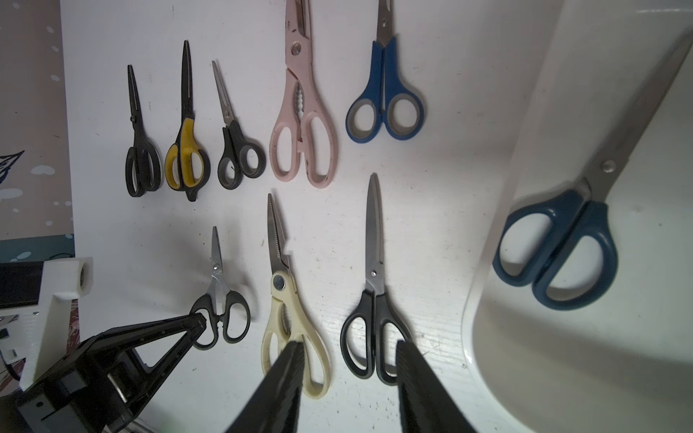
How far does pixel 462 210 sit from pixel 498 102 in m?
0.077

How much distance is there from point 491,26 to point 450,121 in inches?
2.60

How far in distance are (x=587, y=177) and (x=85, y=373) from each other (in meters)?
0.360

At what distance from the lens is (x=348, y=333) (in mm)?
233

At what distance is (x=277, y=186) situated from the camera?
256 millimetres

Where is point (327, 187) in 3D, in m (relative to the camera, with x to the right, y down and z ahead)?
(-0.017, -0.025, 0.233)

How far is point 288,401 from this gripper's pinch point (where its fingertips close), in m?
0.026

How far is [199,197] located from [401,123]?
0.831 ft

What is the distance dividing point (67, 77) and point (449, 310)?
0.665 metres

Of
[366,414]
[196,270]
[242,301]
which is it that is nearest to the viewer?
[366,414]

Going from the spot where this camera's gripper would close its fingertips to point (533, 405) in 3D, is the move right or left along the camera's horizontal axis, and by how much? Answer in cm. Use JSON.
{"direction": "right", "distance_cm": 10.7}

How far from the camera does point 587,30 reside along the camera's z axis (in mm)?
155

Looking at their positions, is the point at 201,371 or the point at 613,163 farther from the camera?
the point at 201,371

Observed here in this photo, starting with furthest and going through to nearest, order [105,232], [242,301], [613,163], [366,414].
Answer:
[105,232] > [242,301] > [366,414] > [613,163]

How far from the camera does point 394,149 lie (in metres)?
0.207

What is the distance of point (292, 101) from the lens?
0.237 metres

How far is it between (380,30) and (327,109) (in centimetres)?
7.3

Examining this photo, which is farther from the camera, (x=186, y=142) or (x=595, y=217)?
(x=186, y=142)

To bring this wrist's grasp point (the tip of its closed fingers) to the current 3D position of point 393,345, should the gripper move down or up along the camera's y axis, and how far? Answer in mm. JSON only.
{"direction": "down", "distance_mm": 58}

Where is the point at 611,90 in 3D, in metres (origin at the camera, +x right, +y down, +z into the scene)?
(0.166, -0.072, 0.151)

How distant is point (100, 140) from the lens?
1.247ft

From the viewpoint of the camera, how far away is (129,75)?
339 mm

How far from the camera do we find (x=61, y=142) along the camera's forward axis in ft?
1.463

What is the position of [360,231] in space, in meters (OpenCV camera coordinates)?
(0.013, 0.014, 0.223)

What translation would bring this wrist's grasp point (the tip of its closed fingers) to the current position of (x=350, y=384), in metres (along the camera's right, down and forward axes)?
(0.004, 0.102, 0.138)

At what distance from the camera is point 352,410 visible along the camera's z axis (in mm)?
233

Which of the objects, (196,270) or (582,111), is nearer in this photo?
(582,111)
